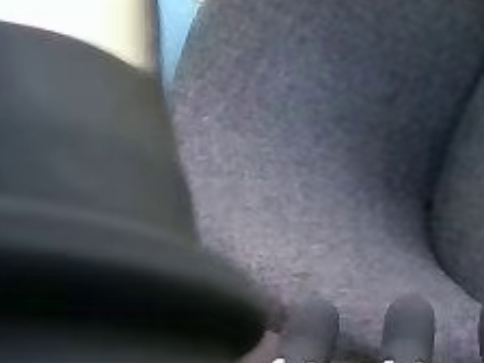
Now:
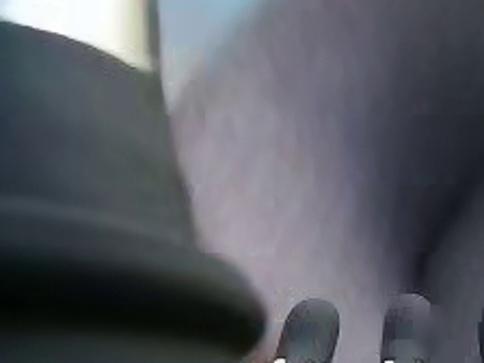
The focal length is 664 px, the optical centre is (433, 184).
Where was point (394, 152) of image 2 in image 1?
[364, 130]
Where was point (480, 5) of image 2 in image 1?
out of view
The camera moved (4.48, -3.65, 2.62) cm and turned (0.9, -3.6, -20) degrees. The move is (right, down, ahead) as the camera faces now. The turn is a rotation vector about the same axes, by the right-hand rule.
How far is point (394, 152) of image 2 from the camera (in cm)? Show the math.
In image 1: (364, 130)
Lens distortion: small
Without the rotation = (364, 130) rotated by (-0.9, 3.6, 20) degrees = (426, 127)
Disparity in x = 426 − 394 = 32 px
Pixels from centre = 426 − 433 = -7 px
Depth = (focal length × move right − pixels from centre × move ahead) ÷ disparity = (664 × 4.48 − (-7) × 2.62) ÷ 32 = (2974.72 − (-18.34)) ÷ 32 = 2993.06 ÷ 32 = 93.5 cm
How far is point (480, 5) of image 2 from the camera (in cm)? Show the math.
In image 1: out of view, so can't triangulate
Depth ≈ 93.2 cm
